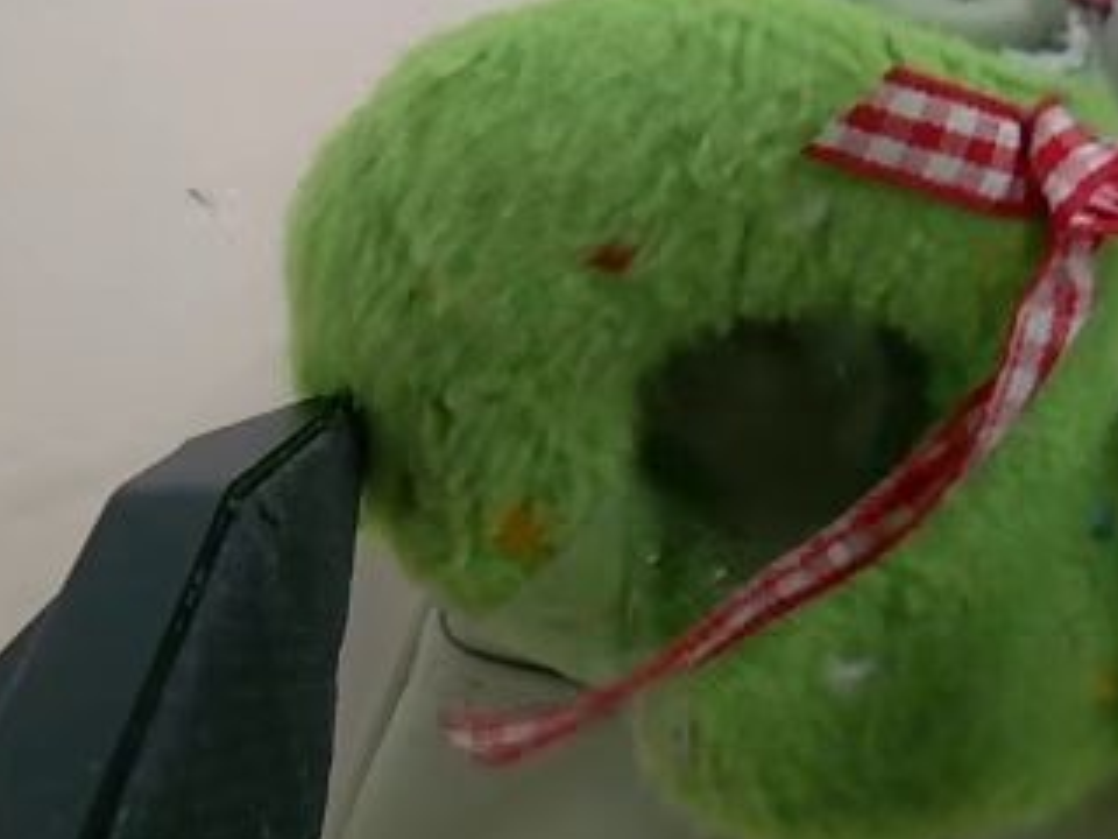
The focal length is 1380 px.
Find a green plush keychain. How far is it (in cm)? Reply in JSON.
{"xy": [738, 305], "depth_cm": 10.0}
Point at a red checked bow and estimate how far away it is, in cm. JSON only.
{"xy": [955, 145], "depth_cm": 9.6}
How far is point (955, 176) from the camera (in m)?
0.10
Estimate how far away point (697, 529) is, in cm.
10.7
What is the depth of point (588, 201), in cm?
9.9
